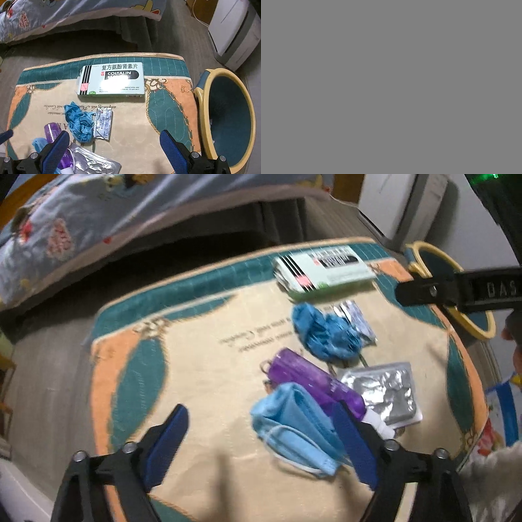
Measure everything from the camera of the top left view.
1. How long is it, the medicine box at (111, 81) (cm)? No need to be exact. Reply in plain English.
I'd say 13 centimetres.
